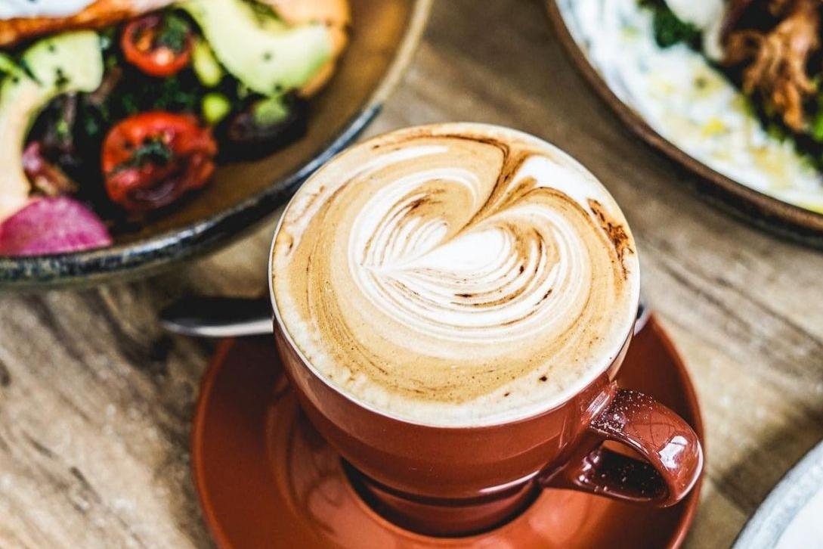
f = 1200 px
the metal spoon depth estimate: 35.1cm
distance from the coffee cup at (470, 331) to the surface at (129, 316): 15.1cm
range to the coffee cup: 28.1cm
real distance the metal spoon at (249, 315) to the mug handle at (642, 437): 12.4cm
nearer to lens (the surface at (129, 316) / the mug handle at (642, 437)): the mug handle at (642, 437)
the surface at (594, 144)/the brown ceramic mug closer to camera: the brown ceramic mug
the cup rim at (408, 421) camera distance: 26.9cm
